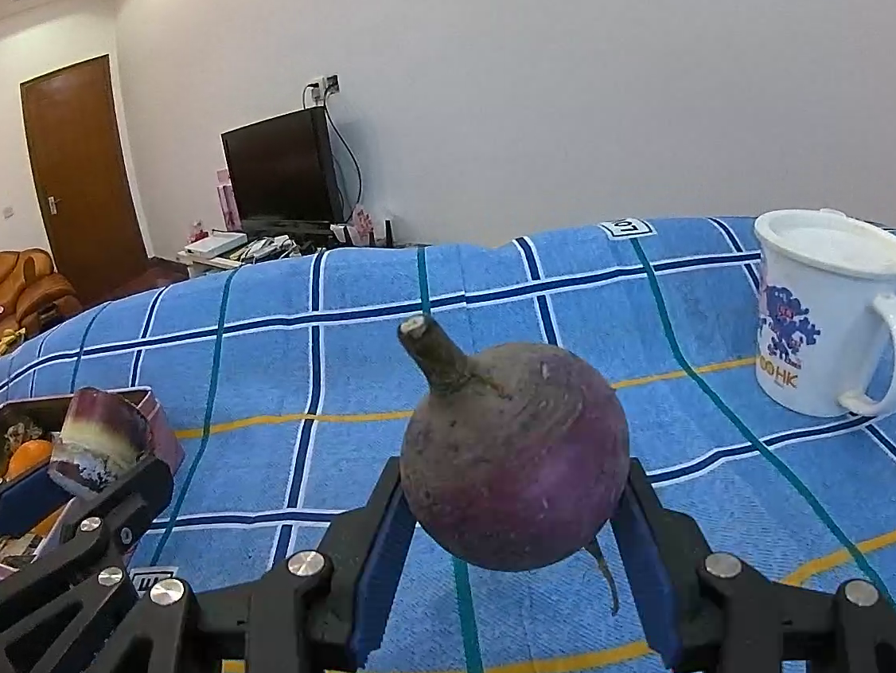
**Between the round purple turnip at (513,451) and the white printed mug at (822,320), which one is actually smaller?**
round purple turnip

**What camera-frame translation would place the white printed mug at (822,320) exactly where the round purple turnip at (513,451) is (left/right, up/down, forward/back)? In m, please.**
0.157 left, 0.031 down, 0.126 back

